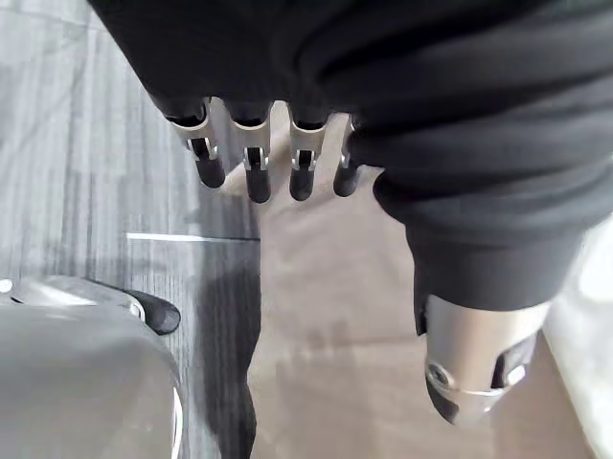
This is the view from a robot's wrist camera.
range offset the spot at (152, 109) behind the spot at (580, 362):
20.6 in
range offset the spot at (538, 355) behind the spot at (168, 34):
3.9 in
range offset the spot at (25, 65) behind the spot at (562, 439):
17.3 in
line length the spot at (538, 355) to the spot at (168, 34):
8.9 in
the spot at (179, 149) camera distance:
26.6 in
